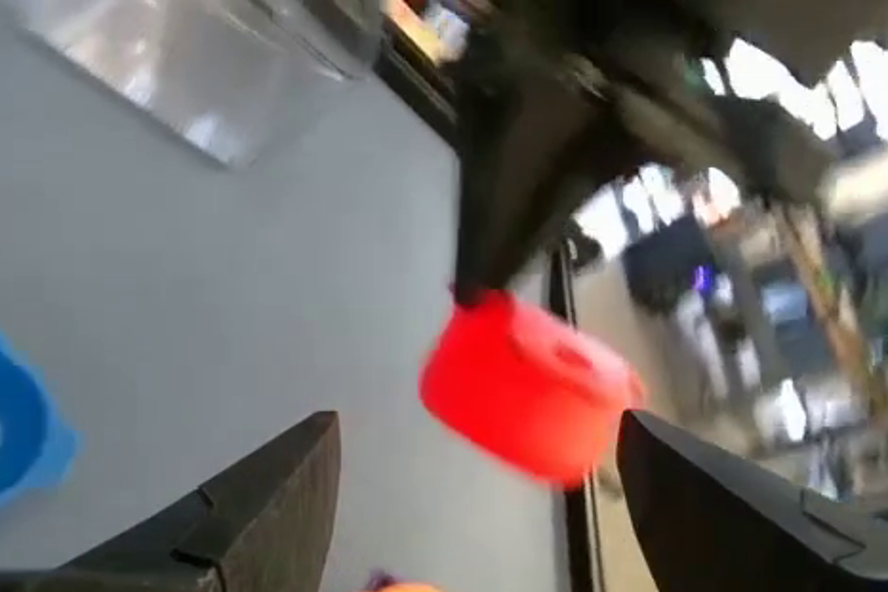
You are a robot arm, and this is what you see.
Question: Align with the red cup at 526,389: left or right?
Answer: right

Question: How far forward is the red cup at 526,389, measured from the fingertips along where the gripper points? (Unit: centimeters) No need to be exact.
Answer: approximately 6 centimetres

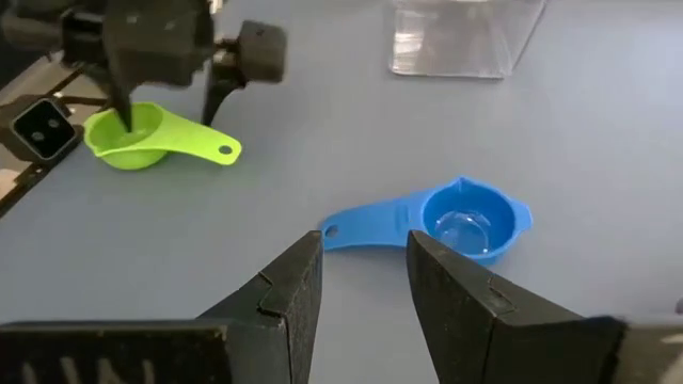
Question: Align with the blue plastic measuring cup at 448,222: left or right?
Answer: right

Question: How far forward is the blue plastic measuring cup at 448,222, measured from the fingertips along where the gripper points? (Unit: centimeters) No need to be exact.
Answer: approximately 13 centimetres

